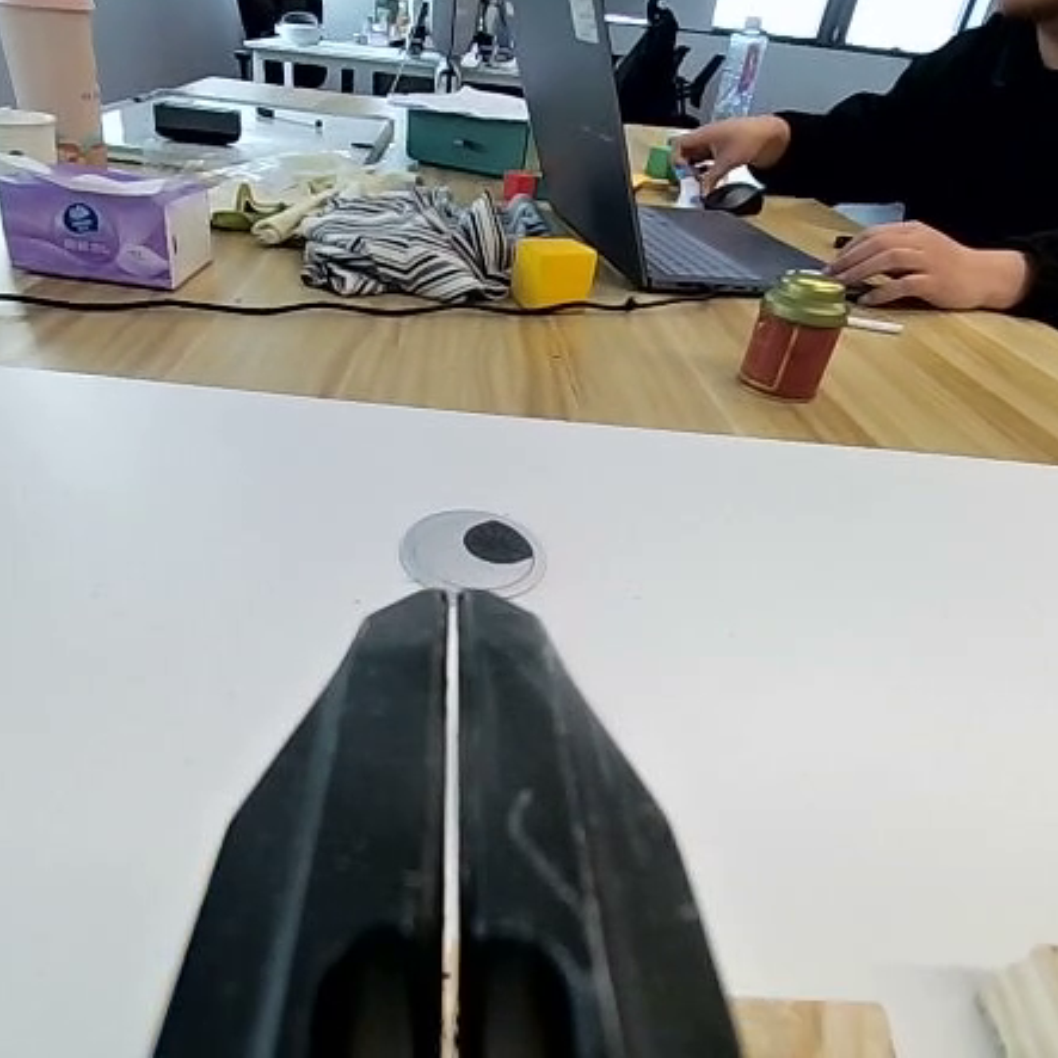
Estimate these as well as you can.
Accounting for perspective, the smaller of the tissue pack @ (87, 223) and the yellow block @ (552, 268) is the yellow block.
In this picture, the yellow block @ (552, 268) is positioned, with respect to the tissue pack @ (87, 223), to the right.
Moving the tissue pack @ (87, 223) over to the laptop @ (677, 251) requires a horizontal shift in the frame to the right.
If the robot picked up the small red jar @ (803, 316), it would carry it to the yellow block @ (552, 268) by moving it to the left in the frame.
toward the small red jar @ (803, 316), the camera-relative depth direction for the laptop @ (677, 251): closer
